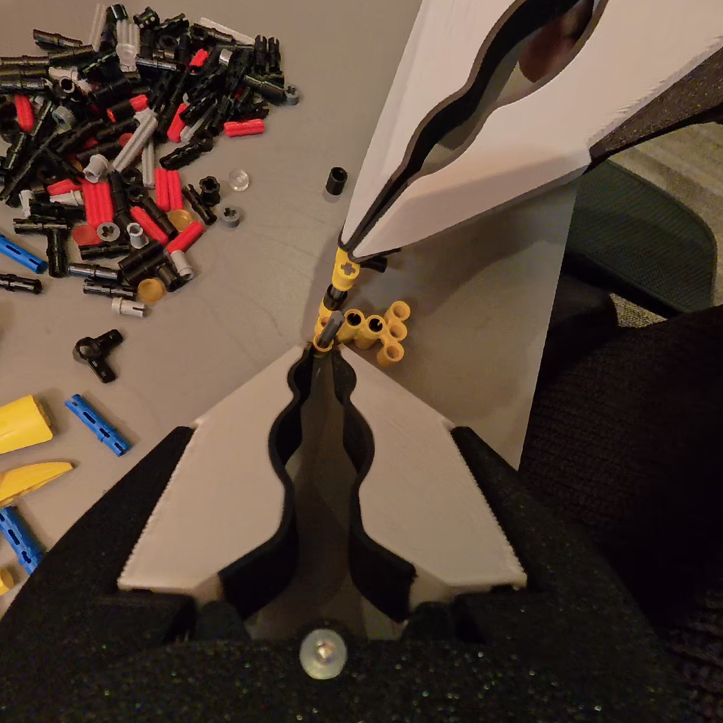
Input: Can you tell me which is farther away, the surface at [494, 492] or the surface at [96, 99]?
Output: the surface at [96, 99]
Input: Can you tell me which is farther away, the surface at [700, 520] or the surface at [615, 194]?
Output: the surface at [615, 194]
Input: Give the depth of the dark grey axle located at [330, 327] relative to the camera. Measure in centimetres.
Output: roughly 14.0cm
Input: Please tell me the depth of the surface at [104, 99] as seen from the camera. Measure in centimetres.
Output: roughly 14.9cm
